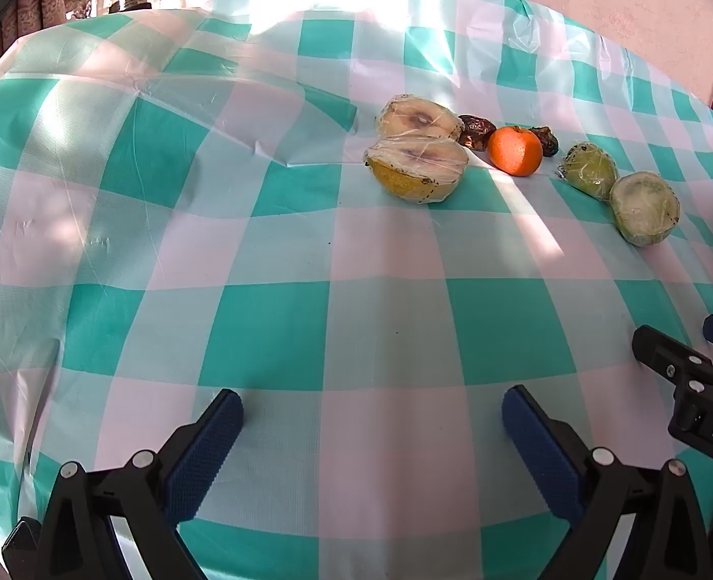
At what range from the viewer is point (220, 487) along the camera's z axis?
0.303ft

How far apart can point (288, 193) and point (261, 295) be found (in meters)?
0.086

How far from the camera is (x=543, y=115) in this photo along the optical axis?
0.281 metres

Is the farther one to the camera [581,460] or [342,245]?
[342,245]

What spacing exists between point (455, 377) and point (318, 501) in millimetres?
71

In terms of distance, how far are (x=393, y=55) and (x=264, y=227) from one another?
0.247 metres

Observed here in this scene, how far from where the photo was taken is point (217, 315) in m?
0.142

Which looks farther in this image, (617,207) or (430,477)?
(617,207)

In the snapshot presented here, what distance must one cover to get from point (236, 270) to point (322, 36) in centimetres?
27.8

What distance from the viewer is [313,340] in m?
0.131

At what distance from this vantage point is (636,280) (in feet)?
0.471

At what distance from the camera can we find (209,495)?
0.294ft

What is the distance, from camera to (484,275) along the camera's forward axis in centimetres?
15.0

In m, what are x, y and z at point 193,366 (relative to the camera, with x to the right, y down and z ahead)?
(-0.074, 0.033, 0.125)

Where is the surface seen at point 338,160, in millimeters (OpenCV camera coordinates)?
(-15, -100, 226)

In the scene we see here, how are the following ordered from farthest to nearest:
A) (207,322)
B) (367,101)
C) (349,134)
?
1. (367,101)
2. (349,134)
3. (207,322)

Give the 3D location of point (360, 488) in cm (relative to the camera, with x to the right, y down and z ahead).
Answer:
(0.1, 6.8, 9.2)

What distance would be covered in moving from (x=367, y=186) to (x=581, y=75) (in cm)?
35.0

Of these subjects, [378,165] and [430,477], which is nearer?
[430,477]

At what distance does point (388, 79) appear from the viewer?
0.272 meters

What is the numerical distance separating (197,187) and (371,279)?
0.131 m

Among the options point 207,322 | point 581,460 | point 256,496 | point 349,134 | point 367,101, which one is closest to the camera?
point 581,460

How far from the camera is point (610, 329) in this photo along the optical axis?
12.4 centimetres
